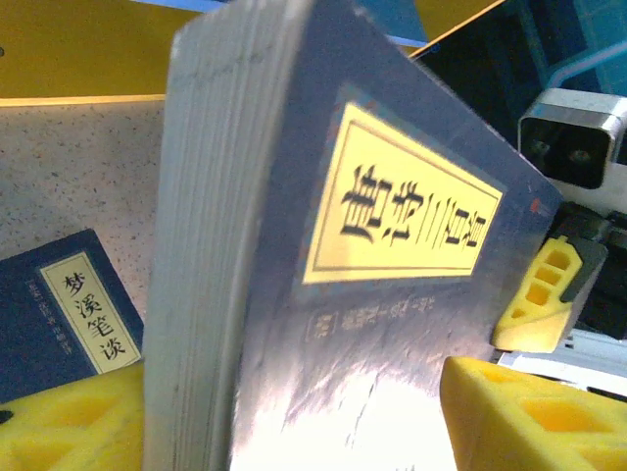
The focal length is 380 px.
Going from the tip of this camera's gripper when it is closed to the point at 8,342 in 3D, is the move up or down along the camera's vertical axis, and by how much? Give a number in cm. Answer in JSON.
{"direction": "down", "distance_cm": 3.5}

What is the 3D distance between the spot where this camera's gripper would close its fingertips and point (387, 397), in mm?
24

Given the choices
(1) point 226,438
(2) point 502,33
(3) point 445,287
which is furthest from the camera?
(2) point 502,33

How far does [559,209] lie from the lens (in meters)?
0.211

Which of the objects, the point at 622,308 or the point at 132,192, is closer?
the point at 622,308

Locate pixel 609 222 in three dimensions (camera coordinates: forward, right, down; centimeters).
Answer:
(20.3, 15.9, -0.7)

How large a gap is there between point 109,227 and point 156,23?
8.27 inches

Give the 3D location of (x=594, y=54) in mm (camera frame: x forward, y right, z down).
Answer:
(568, 423, -271)

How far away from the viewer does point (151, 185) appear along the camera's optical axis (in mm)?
344

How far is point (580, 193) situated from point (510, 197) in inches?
4.40

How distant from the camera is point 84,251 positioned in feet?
0.920

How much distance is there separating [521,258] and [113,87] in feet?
1.108

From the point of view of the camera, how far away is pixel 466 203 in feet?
0.337

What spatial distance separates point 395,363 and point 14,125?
1.057 feet

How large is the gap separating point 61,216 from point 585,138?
0.340m

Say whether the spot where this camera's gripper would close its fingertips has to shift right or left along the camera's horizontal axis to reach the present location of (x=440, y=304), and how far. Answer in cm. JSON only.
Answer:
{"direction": "right", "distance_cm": 3.6}

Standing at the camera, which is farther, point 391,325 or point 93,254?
point 93,254

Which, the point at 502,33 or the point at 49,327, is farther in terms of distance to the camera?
the point at 502,33

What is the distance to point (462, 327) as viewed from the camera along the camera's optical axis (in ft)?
0.446

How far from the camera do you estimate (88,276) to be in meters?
0.279

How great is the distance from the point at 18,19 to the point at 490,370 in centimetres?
38.1

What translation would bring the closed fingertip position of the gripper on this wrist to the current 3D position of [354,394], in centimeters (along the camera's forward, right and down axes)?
(-0.6, 0.8, 0.3)

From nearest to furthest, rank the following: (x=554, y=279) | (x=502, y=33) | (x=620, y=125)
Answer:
1. (x=620, y=125)
2. (x=554, y=279)
3. (x=502, y=33)

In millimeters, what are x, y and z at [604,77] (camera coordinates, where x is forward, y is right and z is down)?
(570, 440, -238)

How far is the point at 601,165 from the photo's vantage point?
0.184 meters

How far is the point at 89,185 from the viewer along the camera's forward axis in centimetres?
30.6

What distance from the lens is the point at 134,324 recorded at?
0.293 metres
